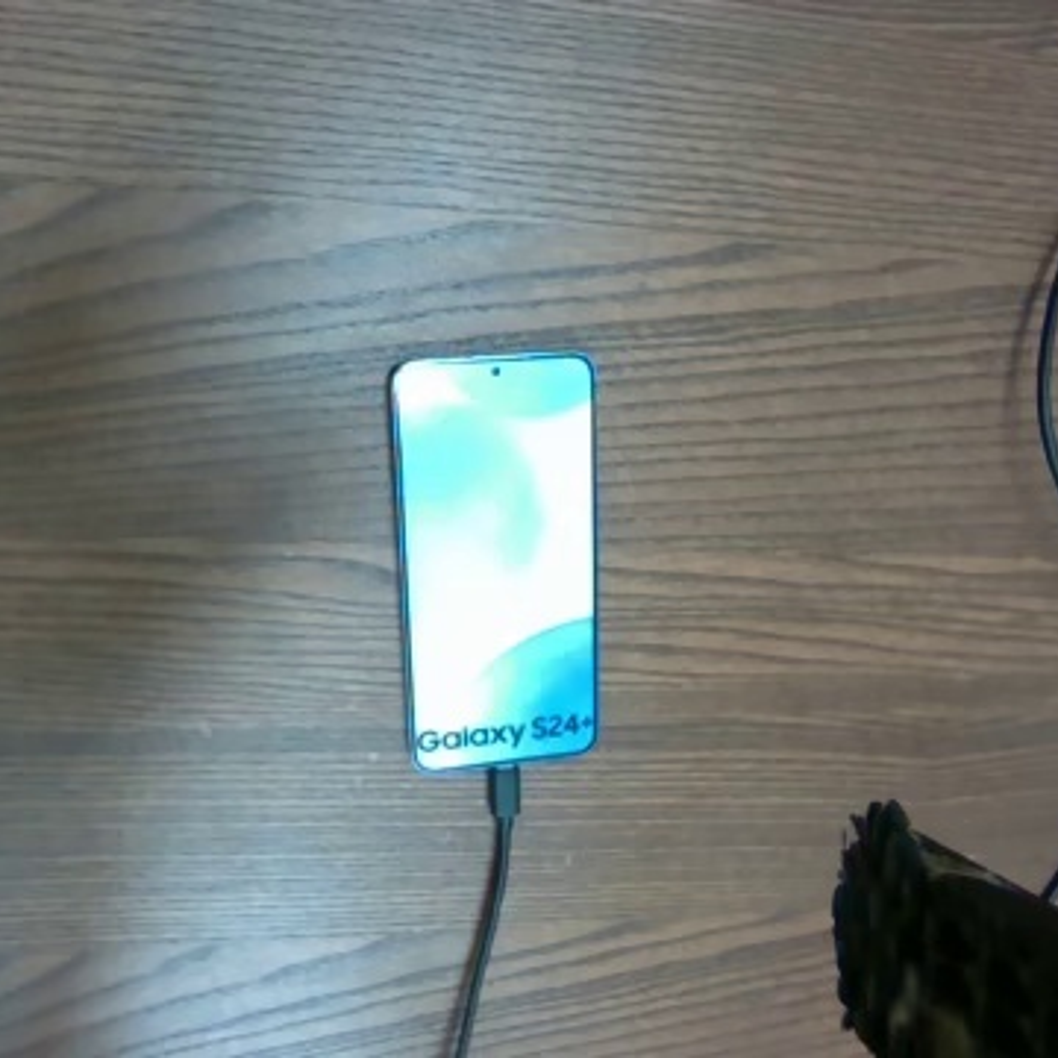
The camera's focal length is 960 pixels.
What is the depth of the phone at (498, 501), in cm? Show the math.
Actual size ~ 15.6 cm
Opposite edges: (492, 358), (509, 763)
Size in pixels = sqrt((509 - 492)**2 + (763 - 358)**2) = 405 px
Depth = focal length * actual size / size in pixels = 960 * 15.6 / 405 = 37.0 cm
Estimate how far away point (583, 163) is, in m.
0.34
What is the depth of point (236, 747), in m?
0.36
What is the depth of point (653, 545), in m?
0.38
